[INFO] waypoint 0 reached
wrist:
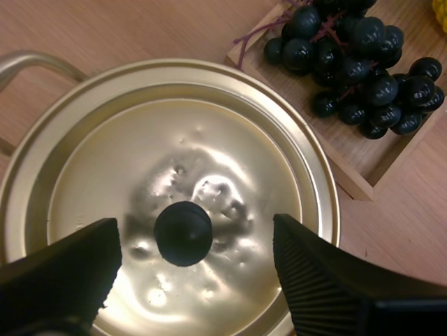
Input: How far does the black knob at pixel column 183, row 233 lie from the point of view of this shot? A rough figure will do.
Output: ~11 cm
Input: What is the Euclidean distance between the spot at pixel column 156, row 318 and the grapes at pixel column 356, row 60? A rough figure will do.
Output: ~19 cm
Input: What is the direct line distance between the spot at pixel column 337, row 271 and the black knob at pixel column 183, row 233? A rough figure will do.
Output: ~6 cm
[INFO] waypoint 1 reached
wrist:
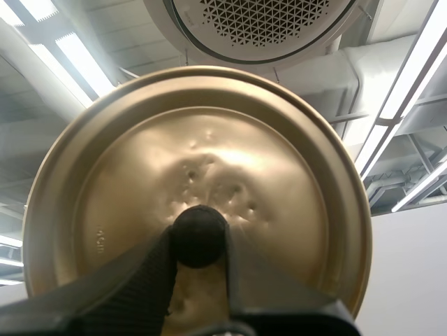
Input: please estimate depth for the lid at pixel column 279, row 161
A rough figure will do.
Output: ~15 cm
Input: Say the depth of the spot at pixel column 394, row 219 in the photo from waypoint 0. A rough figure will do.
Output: ~24 cm
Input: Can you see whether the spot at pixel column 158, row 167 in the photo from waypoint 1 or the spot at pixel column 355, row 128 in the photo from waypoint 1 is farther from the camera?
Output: The spot at pixel column 355, row 128 in the photo from waypoint 1
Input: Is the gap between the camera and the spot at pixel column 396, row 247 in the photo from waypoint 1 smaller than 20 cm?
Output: No
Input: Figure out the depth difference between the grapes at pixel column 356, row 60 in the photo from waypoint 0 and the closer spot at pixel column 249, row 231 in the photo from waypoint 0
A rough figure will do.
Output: ~4 cm
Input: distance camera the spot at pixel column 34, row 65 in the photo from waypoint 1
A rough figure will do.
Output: ~156 cm
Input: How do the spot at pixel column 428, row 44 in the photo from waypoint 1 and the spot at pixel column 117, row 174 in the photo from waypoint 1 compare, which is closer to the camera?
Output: The spot at pixel column 117, row 174 in the photo from waypoint 1
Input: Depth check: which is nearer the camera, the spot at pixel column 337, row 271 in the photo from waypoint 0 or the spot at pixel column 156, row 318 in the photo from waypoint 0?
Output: The spot at pixel column 337, row 271 in the photo from waypoint 0
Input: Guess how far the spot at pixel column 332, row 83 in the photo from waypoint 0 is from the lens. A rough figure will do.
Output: ~21 cm
